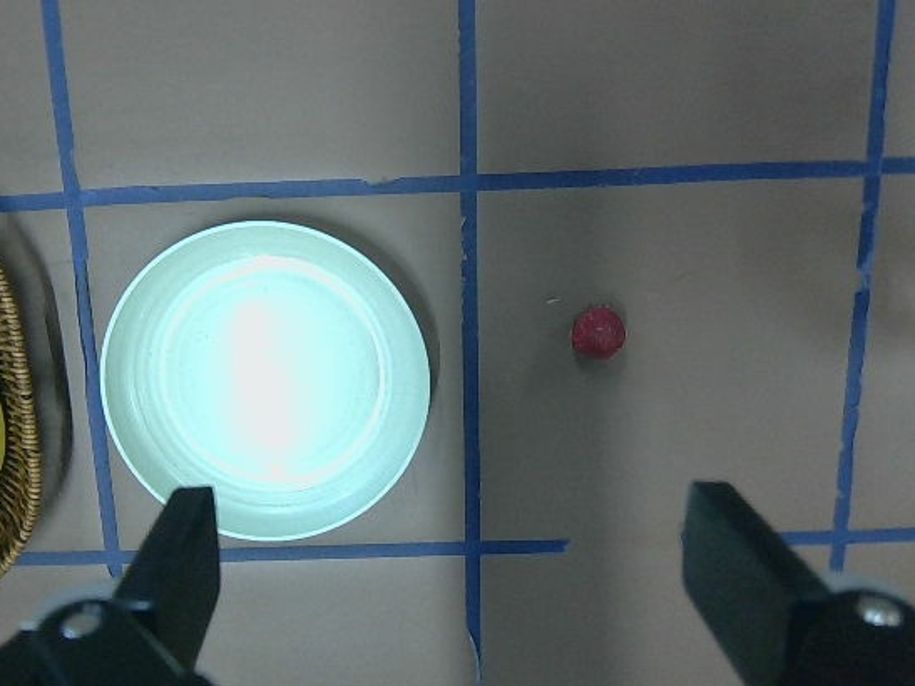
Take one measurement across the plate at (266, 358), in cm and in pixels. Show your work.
Actual span ≈ 19.7 cm
Edge pixels: (118, 303), (412, 454)
Span in pixels = sqrt((412 - 118)^2 + (454 - 303)^2) = 331 px
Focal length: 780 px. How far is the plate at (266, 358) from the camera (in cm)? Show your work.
Distance = focal length * actual span / span in pixels = 780 * 19.7 / 331 = 46.4 cm
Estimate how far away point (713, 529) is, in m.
0.132
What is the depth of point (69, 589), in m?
0.525
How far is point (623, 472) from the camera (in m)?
0.502
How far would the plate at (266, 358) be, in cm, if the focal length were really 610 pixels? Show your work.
Distance = focal length * actual span / span in pixels = 610 * 19.7 / 331 = 36.3 cm
